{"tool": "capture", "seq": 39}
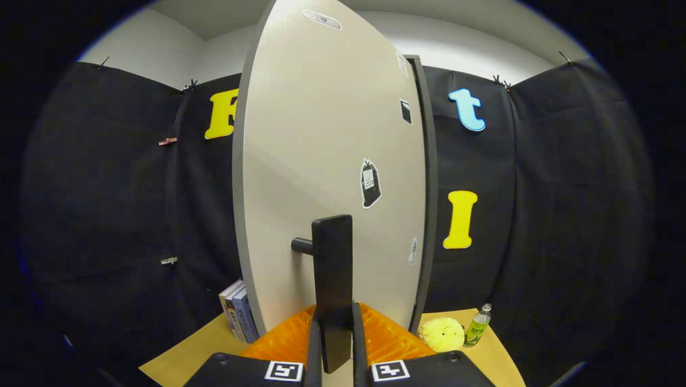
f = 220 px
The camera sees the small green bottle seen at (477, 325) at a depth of 45.0cm.
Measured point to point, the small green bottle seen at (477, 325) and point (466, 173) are 71.7cm apart.
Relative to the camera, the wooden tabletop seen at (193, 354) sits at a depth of 37.8cm.
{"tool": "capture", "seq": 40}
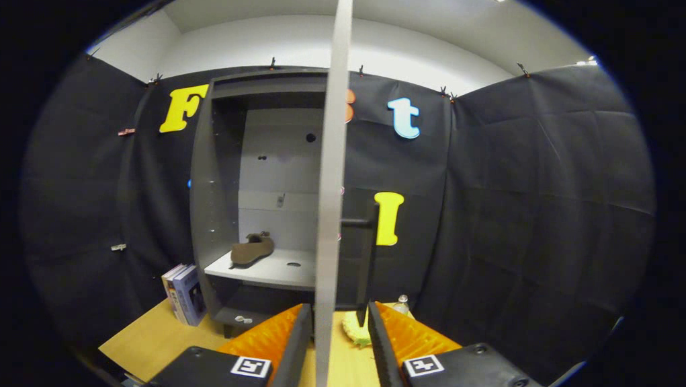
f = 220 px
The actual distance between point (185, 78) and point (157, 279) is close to 128.4cm.
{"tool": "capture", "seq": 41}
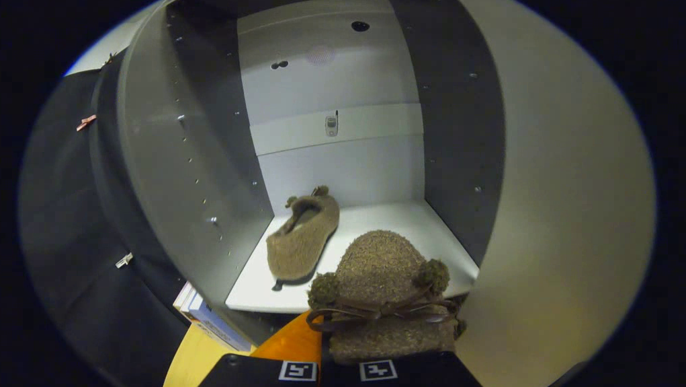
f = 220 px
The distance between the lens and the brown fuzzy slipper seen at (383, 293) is 12.0cm.
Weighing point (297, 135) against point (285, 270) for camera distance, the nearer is point (285, 270).
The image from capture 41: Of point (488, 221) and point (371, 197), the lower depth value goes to point (488, 221).
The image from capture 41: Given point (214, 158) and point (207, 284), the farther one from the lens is point (214, 158).
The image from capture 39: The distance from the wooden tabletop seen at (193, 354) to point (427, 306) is 105.6cm.
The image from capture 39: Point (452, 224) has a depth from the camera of 90.0cm.
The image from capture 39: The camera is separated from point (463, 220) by 89.2cm.
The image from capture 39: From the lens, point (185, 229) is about 86.0cm away.
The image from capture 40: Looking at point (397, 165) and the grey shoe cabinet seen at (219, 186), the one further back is point (397, 165).
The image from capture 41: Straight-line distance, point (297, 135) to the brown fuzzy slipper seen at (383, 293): 39.1cm.
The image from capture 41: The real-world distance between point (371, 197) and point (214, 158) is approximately 33.2cm.
